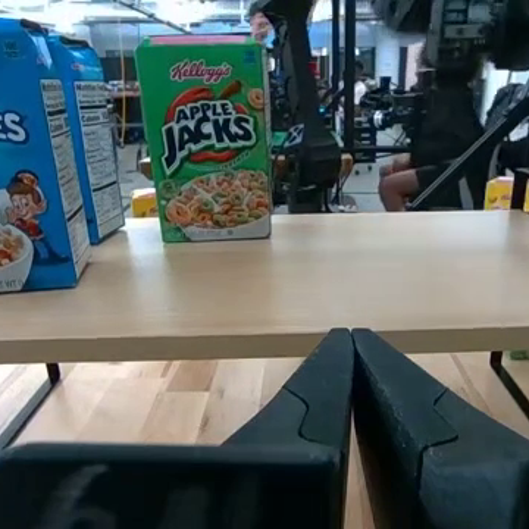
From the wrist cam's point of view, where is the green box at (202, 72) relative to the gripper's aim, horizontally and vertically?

left by 2.9 in and up by 2.7 in

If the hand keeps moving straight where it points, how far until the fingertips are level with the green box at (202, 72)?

7.8 in

